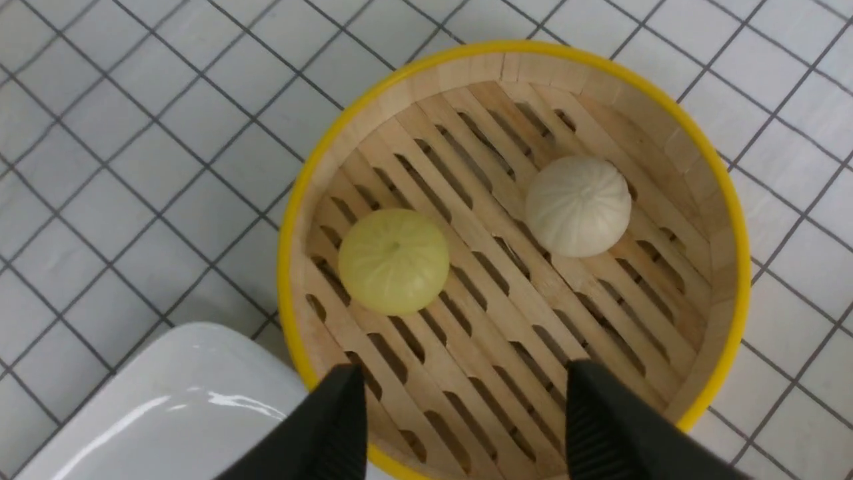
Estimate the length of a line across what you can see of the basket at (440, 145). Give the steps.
Physical span ≈ 22.3 cm
Edge pixels: (279, 260), (748, 260)
Span in the image = 748 - 279 = 469 px
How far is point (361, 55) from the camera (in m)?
0.394
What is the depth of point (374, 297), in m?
0.292
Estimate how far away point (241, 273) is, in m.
0.363
